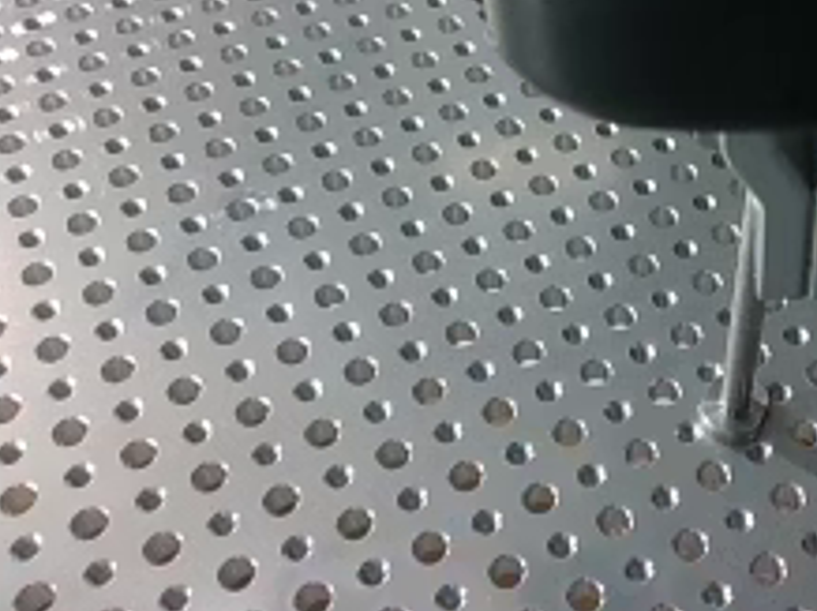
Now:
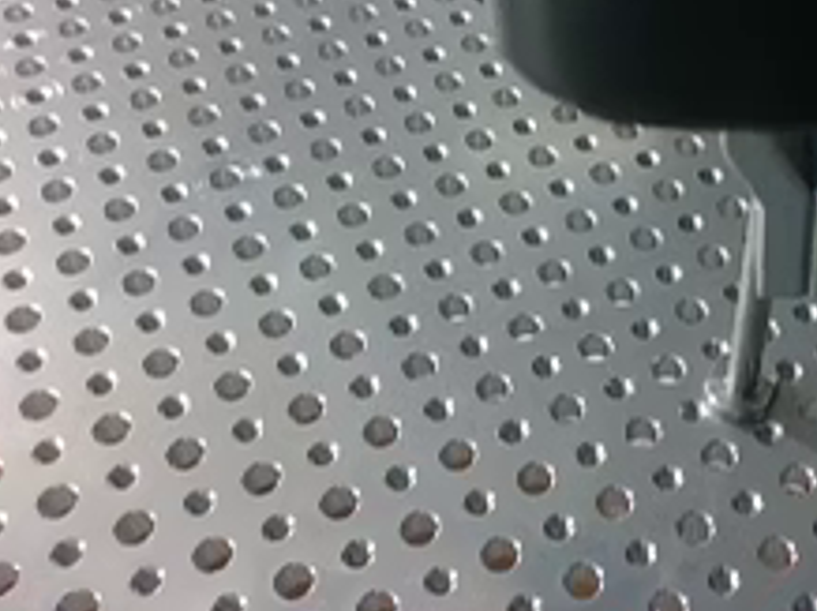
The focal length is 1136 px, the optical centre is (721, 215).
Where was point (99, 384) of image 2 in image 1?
[125, 410]
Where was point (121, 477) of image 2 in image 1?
[149, 500]
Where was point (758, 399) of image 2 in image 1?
[750, 420]
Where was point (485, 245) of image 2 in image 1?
[492, 271]
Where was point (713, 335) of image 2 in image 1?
[707, 359]
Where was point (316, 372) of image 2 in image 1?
[330, 397]
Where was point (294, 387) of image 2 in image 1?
[309, 412]
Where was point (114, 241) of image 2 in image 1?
[137, 272]
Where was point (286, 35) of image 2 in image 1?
[296, 66]
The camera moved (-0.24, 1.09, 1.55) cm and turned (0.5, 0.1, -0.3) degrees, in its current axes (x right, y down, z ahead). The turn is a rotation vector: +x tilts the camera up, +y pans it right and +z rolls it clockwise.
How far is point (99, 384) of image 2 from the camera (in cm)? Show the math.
Match in image 1: (125, 410)
Lens distortion: small
With the camera's turn undone = (125, 410) rotated by (-0.5, -0.1, 0.3) degrees = (121, 417)
Disparity in y = 417 − 384 = 33 px
Pixels from centre = 417 − 215 = 202 px
Depth = (focal length × move down − pixels from centre × move ahead) / disparity = (1136 × 1.09 − 202 × 1.55) / 33 = (1238.24 − 313.1) / 33 = 925.14 / 33 = 28.0 cm
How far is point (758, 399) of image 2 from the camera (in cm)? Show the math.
Match in image 1: (750, 420)
Lens distortion: small
With the camera's turn undone = (750, 420) rotated by (-0.5, -0.1, 0.3) degrees = (747, 430)
Disparity in y = 430 − 399 = 31 px
Pixels from centre = 430 − 215 = 215 px
Depth = (focal length × move down − pixels from centre × move ahead) / disparity = (1136 × 1.09 − 215 × 1.55) / 31 = (1238.24 − 333.25) / 31 = 904.99 / 31 = 29.2 cm
